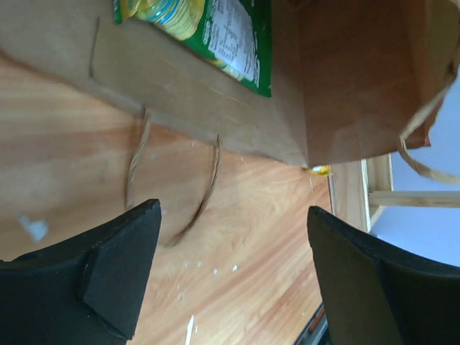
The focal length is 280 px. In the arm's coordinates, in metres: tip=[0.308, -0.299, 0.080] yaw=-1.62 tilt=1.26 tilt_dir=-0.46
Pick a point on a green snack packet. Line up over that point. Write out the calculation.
Green snack packet: at (208, 29)
Going straight down, the gripper lands at: (153, 211)
Offset right in the picture ≈ 0.012 m
Offset up in the picture ≈ 0.136 m
Picture right, in the arm's axes = (cos(yaw), sin(yaw)) = (cos(-1.62), sin(-1.62)) = (-0.049, -0.999)
Picture up, in the arm's axes = (-sin(yaw), cos(yaw)) = (0.999, -0.049)
Move = offset right * picture right + offset up * picture up = 0.012 * (-0.049, -0.999) + 0.136 * (0.999, -0.049) = (0.135, -0.019) m
New position = tip + move = (0.308, -0.299) + (0.135, -0.019) = (0.443, -0.318) m
Distance to move = sqrt(0.135^2 + (-0.019)^2) = 0.136 m
Lined up to begin with (within 0.02 m)? 0.136 >= 0.02, so no
